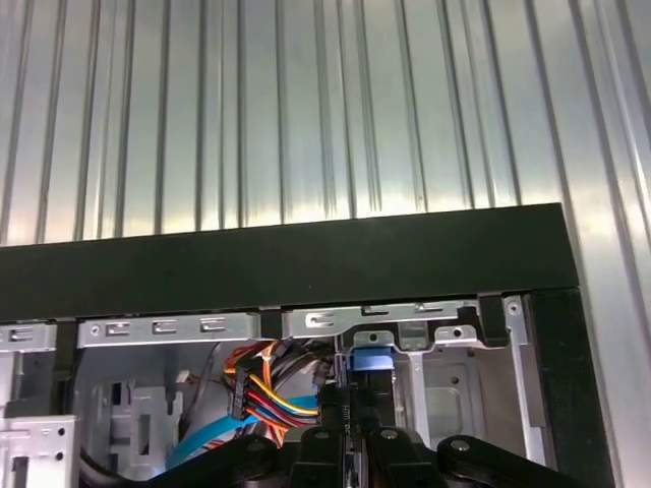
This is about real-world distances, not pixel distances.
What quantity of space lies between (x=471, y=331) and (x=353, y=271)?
5.7 centimetres

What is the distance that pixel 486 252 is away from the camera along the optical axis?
0.537 feet

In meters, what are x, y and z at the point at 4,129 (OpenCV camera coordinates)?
(-0.328, -0.122, 0.407)

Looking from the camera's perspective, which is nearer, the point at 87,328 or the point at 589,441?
the point at 589,441

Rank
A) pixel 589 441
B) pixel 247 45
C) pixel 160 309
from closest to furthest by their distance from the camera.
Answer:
pixel 589 441, pixel 160 309, pixel 247 45

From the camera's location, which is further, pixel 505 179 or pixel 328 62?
pixel 328 62

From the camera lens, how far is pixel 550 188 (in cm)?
34.6

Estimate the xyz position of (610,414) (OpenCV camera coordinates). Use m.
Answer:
(0.217, 0.126, 0.302)

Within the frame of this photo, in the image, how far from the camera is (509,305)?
164 mm

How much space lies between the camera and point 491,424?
0.932 ft

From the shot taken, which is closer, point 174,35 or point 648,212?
point 648,212

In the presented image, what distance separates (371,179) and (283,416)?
243 millimetres

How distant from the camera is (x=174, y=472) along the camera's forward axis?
3.66 inches

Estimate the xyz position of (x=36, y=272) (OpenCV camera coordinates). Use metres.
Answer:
(-0.133, 0.011, 0.183)

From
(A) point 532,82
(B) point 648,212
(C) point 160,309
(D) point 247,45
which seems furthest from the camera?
(D) point 247,45

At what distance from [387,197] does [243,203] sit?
0.427 feet

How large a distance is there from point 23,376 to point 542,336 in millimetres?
235

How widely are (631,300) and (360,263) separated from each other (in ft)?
0.91

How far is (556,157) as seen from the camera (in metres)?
0.35

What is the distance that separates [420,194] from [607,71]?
20.7cm

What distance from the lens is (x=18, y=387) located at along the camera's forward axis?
19.0cm

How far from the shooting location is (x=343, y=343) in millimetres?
181

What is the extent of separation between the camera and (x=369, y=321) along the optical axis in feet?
0.55
